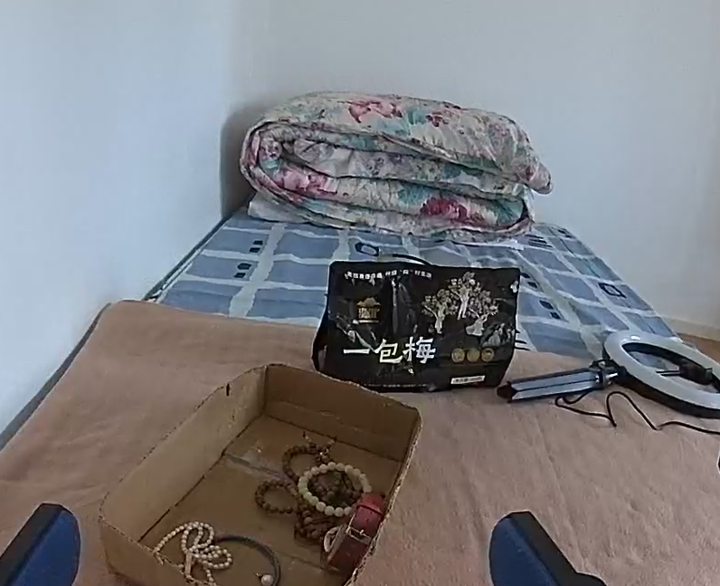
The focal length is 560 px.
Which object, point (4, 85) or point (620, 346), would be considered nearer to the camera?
point (4, 85)

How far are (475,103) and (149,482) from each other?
158.6 cm

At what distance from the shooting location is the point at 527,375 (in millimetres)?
712

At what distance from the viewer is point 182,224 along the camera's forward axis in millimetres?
1006

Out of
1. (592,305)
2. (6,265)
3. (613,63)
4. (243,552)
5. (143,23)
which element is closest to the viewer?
(243,552)

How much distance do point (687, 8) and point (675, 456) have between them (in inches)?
67.37

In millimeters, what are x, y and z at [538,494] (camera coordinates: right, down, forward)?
(177, 187, 493)

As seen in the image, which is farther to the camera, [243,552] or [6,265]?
[6,265]

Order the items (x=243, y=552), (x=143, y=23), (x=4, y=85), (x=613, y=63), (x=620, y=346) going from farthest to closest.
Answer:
(x=613, y=63) > (x=620, y=346) > (x=143, y=23) > (x=4, y=85) > (x=243, y=552)

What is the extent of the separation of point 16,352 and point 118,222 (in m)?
0.285

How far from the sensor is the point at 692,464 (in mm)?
568

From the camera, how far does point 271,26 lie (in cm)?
158.2

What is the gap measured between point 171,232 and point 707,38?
1887mm

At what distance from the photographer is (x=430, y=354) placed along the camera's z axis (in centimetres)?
63.6

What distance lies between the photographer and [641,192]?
5.770ft

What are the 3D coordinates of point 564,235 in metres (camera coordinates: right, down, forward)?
(0.646, -0.192, 1.668)

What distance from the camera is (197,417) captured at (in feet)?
1.446

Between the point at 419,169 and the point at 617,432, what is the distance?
0.836 metres

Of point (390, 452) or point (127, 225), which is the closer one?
point (390, 452)

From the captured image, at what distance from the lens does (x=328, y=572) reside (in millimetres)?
367

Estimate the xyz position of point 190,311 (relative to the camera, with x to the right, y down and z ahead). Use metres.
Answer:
(-0.249, 0.024, 0.794)

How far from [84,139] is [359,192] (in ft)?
2.571

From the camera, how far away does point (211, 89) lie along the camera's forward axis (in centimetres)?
107.8
